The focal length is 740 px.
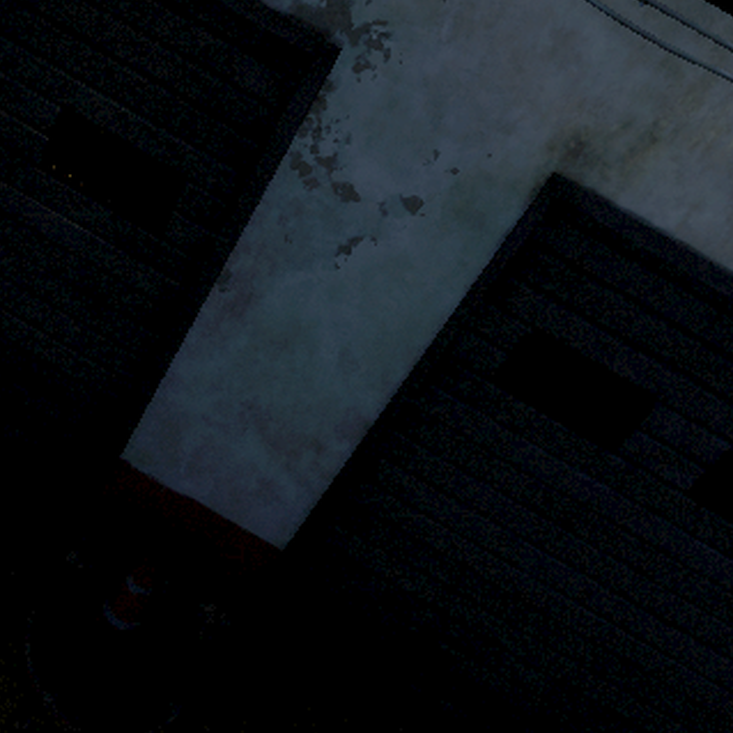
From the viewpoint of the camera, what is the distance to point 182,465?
3862 mm

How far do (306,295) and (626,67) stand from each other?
63.2 inches

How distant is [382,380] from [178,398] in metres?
1.04

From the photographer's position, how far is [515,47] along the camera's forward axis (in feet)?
9.35

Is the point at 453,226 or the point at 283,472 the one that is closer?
the point at 453,226

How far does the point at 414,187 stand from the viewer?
3.13 metres

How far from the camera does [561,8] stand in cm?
278

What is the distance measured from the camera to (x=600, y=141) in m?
3.00

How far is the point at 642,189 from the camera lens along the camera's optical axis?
307 cm

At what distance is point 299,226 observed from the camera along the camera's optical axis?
324cm

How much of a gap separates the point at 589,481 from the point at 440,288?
131cm

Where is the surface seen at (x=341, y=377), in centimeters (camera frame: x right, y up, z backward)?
(-14, -5, -356)

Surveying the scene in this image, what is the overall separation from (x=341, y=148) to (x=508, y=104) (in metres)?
0.70

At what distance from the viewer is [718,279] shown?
333 centimetres

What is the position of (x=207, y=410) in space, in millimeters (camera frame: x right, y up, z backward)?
(-813, -215, -3701)

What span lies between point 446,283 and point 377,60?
1.01 meters

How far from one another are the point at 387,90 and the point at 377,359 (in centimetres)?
123

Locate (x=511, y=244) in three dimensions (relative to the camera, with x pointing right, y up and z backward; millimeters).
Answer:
(626, 550, -3325)

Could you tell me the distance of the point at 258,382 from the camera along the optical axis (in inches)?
142
